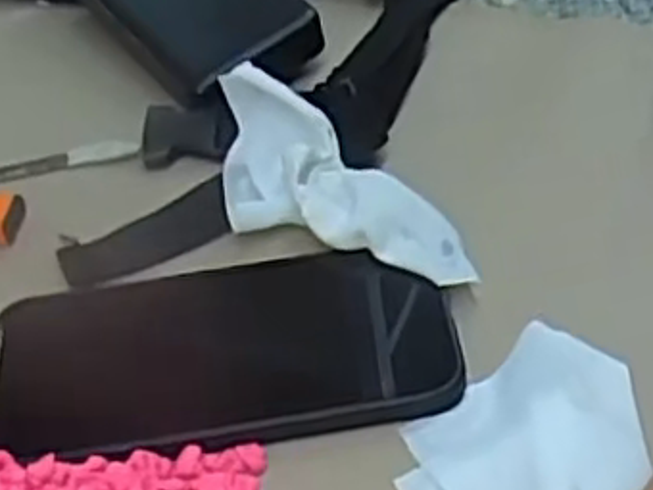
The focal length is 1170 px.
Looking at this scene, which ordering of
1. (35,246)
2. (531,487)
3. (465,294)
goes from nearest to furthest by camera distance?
(531,487) → (465,294) → (35,246)

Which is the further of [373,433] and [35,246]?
[35,246]

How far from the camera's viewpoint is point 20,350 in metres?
0.449

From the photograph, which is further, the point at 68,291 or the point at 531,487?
the point at 68,291

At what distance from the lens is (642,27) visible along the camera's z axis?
1.834 feet

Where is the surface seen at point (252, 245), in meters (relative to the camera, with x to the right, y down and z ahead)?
(-0.029, 0.000, 0.468)

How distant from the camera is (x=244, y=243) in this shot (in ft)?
1.538

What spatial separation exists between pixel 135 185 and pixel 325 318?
11.0 centimetres

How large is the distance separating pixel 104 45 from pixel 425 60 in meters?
0.171

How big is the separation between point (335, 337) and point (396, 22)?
19.1 centimetres

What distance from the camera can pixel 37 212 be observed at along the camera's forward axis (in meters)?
0.497

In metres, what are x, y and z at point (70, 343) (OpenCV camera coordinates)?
(-0.095, 0.036, 0.453)

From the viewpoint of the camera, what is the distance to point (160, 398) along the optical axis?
464 mm

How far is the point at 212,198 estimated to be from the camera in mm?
490

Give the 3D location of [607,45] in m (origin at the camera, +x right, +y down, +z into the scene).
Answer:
(0.135, -0.096, 0.553)

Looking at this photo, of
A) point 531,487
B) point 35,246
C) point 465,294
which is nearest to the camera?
point 531,487

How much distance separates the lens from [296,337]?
462 millimetres

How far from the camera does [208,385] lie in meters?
0.465

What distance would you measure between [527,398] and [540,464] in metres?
0.027

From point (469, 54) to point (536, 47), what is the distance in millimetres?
35

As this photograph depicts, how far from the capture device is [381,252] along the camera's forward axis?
1.445 ft

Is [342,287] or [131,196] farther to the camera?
[131,196]

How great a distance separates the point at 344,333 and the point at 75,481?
0.418 ft
